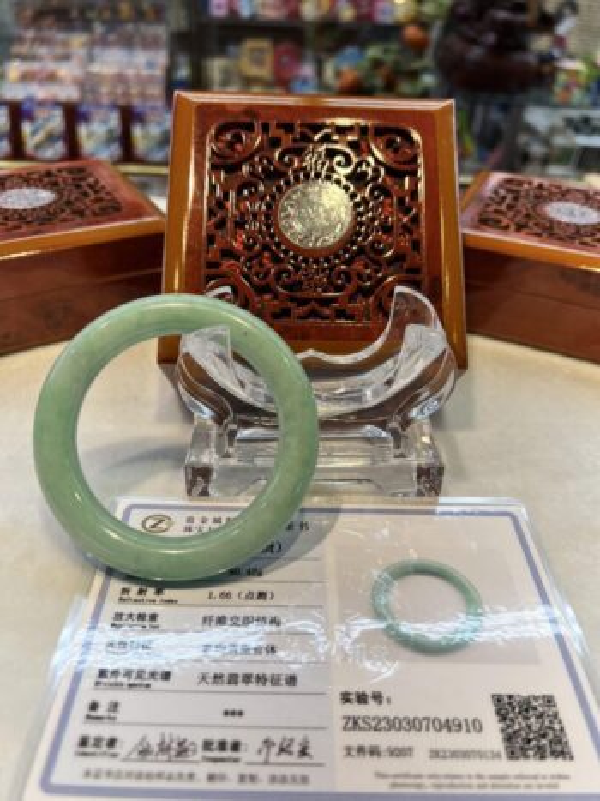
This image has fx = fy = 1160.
Would you say the silver medallion near <316, 215> is behind the qr code, depth-wise, from the camera's view? Return JSON.
Answer:
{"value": true}
What is the direct line distance between the silver medallion near <316, 215> and the qr code near <532, 728> in centimetres? Return JSON.
Answer:
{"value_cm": 17.5}
Work out how far the green jade bangle near <112, 529> is from the camera's viewpoint. (Unit: centimetres) Return JSON.
Answer:
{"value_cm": 31.2}
Any idea how far the clear acrylic display stand near <347, 410> is from the green jade bangle near <112, 529> in centimetres? Return JSON.
Answer:
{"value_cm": 8.5}
Length of the straight line joining the surface at <422, 335> and the surface at <132, 228> in centimetres? Return JSON.
Answer:
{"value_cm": 11.5}
Depth reading at the clear acrylic display stand in centimetres? Return JSON.
Answer:
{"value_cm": 35.7}
